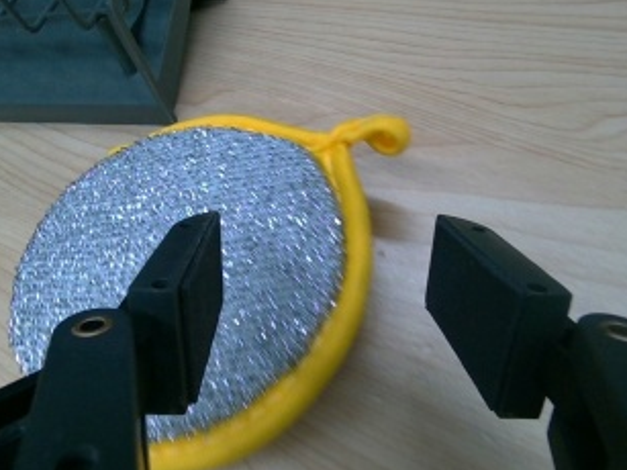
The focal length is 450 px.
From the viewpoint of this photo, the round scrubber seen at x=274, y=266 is five inches away.
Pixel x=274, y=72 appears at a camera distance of eight inches.
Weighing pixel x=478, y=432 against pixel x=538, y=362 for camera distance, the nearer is pixel x=538, y=362.
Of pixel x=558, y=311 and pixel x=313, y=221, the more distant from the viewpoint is pixel x=313, y=221.
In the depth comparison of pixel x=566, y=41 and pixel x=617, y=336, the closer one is pixel x=617, y=336.
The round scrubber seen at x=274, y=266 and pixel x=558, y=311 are three inches apart.
